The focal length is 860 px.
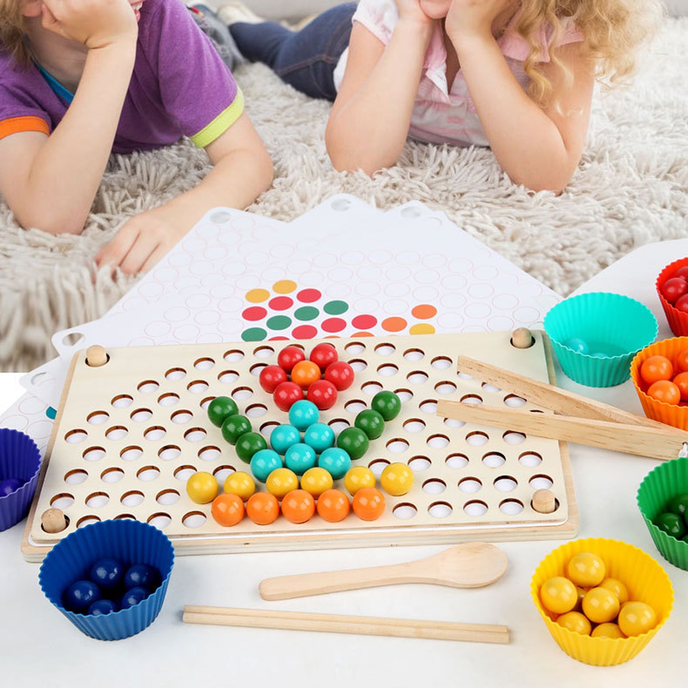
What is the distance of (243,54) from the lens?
4.65 feet

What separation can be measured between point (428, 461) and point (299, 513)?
0.09 meters

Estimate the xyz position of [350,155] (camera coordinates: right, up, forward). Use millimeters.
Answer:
(8, 221, 1007)

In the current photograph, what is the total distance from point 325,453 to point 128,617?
0.15 meters

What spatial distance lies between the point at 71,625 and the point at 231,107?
726 mm

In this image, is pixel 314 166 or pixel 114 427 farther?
pixel 314 166

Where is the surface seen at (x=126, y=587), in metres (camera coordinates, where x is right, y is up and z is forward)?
(-0.12, -0.13, 0.46)

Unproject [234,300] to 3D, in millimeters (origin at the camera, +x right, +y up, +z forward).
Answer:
(-90, 36, 703)

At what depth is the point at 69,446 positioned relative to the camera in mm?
546

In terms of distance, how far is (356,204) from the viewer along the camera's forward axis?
817 millimetres

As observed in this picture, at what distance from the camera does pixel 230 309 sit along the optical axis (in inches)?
27.2

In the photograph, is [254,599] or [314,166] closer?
[254,599]

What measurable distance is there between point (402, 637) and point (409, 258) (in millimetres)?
377

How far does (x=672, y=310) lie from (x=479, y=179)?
0.41 m

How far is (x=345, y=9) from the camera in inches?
50.3

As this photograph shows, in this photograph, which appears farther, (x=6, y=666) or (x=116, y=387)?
(x=116, y=387)

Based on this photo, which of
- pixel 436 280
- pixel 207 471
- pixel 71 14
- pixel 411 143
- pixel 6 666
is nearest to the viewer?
pixel 6 666

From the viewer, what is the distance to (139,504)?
0.50 meters

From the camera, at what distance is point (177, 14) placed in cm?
102

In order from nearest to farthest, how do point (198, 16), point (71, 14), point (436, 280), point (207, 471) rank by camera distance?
point (207, 471) < point (436, 280) < point (71, 14) < point (198, 16)

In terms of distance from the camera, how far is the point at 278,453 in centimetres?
53

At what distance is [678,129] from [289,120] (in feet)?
1.66

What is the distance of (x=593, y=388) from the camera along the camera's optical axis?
23.0 inches
